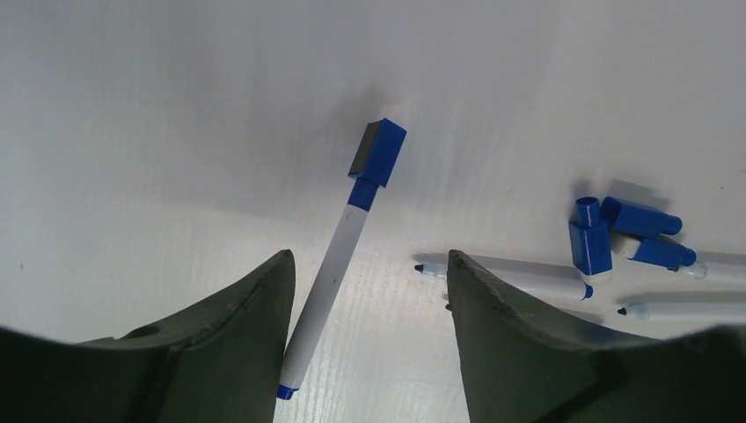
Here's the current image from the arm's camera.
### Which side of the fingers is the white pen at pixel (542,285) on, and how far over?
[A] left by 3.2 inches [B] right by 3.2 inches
B

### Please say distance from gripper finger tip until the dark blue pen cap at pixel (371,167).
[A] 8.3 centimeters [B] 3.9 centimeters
B

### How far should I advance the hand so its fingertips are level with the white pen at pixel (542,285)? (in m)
0.005 meters

